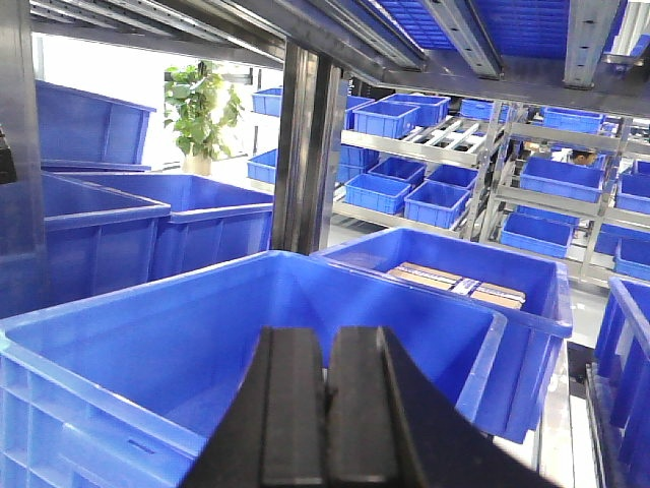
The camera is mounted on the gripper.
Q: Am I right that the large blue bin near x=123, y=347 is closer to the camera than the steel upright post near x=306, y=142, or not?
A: Yes.
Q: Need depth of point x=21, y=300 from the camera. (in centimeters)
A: 47.2
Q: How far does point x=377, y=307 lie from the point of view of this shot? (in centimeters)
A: 64.0
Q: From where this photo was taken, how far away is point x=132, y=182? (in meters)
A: 1.095
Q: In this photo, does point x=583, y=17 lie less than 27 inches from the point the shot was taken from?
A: Yes.
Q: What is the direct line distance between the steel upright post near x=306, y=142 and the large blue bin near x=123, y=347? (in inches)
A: 23.3
